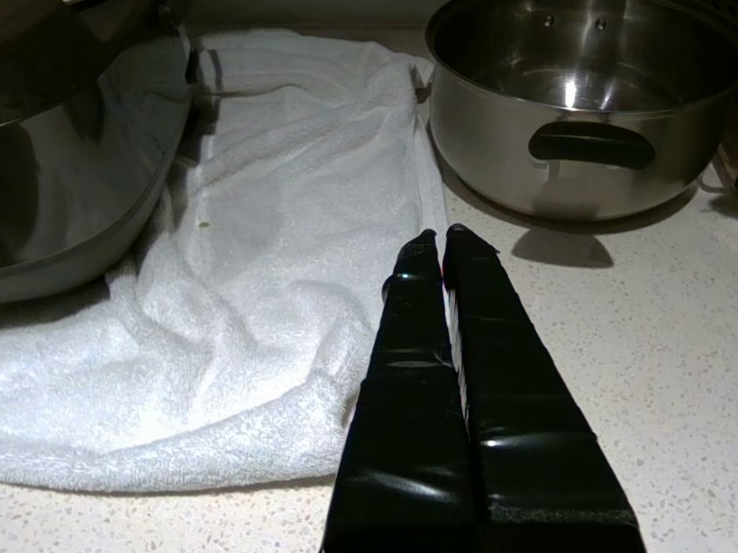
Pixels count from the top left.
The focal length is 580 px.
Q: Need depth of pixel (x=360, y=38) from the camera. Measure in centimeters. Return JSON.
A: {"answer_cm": 67.1}
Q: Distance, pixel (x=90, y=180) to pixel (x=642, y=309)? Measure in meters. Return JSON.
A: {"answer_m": 0.375}
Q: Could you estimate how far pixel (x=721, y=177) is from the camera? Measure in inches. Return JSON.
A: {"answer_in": 19.8}
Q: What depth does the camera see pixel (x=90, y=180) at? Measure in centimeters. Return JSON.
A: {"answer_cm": 35.8}
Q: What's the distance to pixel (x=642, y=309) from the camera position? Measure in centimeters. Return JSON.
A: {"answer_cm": 40.7}
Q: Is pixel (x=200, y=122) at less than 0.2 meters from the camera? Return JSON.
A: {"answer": false}
